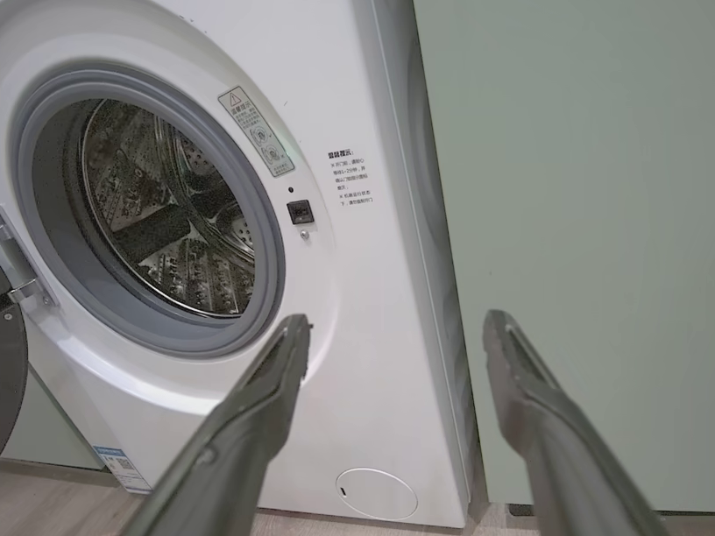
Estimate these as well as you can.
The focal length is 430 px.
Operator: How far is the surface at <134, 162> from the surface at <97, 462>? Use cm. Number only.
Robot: 51
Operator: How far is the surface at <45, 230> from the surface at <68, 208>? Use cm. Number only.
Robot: 4
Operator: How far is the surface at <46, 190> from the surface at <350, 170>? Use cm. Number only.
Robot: 39
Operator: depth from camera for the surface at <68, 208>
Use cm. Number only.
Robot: 56
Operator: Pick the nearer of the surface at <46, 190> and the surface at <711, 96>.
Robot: surface at <711, 96>
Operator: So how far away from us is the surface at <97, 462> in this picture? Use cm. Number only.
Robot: 76
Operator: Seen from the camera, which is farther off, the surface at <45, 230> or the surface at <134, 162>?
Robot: surface at <134, 162>
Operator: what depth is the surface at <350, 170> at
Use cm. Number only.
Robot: 35
